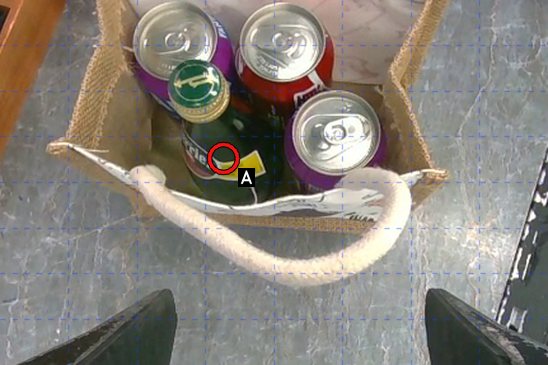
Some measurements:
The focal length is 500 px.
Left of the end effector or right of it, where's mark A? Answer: left
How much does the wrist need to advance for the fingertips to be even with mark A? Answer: approx. 13.8 cm
